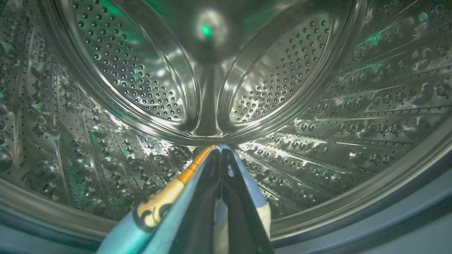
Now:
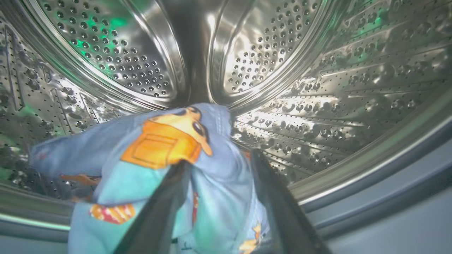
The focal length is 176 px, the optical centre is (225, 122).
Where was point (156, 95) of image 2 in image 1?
[169, 119]
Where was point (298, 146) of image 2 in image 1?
[289, 181]
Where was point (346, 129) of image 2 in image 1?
[332, 171]
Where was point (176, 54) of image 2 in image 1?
[191, 87]
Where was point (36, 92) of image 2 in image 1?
[70, 113]
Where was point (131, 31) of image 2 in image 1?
[156, 66]
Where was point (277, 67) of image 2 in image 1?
[278, 105]
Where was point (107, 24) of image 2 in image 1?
[136, 59]
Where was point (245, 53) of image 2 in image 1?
[251, 92]
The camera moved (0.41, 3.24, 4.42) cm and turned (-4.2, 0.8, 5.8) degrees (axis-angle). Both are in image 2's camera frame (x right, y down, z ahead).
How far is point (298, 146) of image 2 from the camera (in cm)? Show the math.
In image 1: (289, 181)
Lens distortion: small
With the camera's turn undone = (289, 181) rotated by (4.2, -0.8, -5.8) degrees = (290, 160)
Shift in y = 160 − 146 = 14 px
Pixels from centre = 160 − 122 = 38 px
Depth = (focal length × move down − pixels from centre × move ahead) / shift = (176 × 3.24 − 38 × 4.42) / 14 = (570.24 − 167.96) / 14 = 402.28 / 14 = 28.7 cm
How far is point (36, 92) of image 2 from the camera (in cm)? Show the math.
In image 1: (70, 113)
Lens distortion: too large to triangulate
Depth by eye ≈ 23.4 cm
